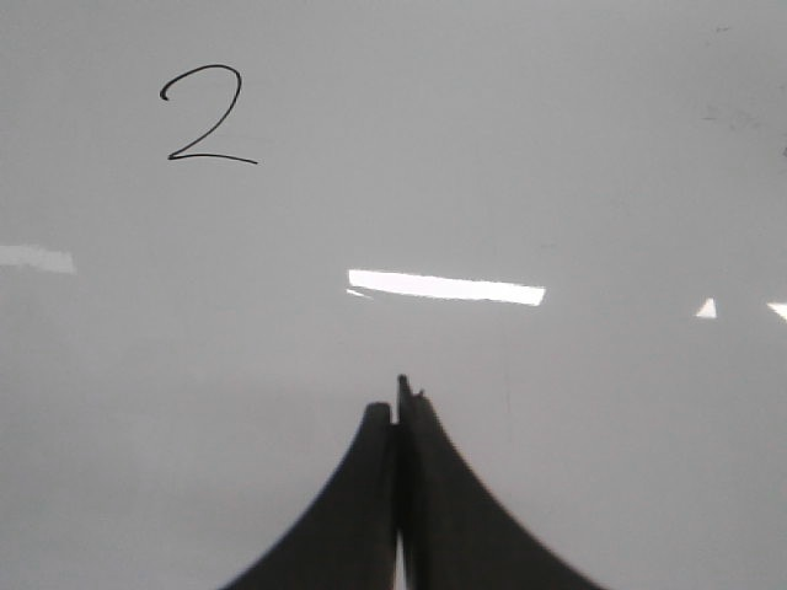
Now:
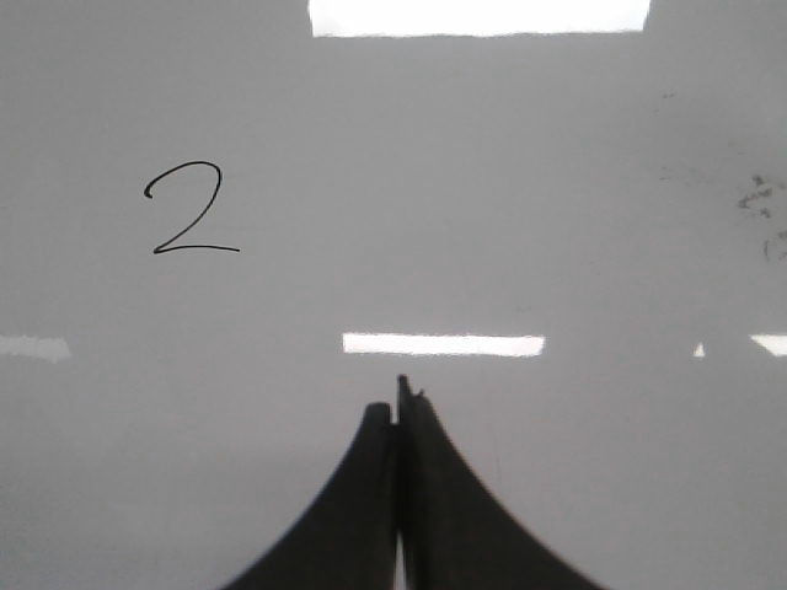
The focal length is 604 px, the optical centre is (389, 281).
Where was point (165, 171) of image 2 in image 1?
[183, 73]
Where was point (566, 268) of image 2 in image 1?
[593, 218]
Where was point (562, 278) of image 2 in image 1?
[588, 227]
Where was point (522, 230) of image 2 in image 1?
[552, 173]
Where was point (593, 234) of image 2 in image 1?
[626, 184]
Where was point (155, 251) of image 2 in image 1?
[170, 157]
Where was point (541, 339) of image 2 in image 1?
[555, 288]
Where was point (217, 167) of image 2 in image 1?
[236, 72]
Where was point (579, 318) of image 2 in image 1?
[600, 271]
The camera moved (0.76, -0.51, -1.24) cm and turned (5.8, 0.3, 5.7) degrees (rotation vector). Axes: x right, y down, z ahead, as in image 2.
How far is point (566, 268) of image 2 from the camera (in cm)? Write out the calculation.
Match in image 1: (593, 218)
Lens distortion: small
With the camera's turn undone = (593, 218) rotated by (-5.8, -0.3, -5.7) degrees = (584, 260)
Shift in x = 584 - 566 = 18 px
Pixels from centre = 584 - 389 = 195 px
Depth = (focal length * move right - pixels from centre * move ahead) / shift = (604 * 0.76 - 195 * (-1.24)) / 18 = (459.04 - (-241.8)) / 18 = 700.84 / 18 = 38.9 cm
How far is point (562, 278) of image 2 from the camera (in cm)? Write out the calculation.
Match in image 1: (588, 227)
Lens distortion: small
With the camera's turn undone = (588, 227) rotated by (-5.8, -0.3, -5.7) degrees = (580, 269)
Shift in x = 580 - 562 = 18 px
Pixels from centre = 580 - 389 = 191 px
Depth = (focal length * move right - pixels from centre * move ahead) / shift = (604 * 0.76 - 191 * (-1.24)) / 18 = (459.04 - (-236.84)) / 18 = 695.88 / 18 = 38.7 cm
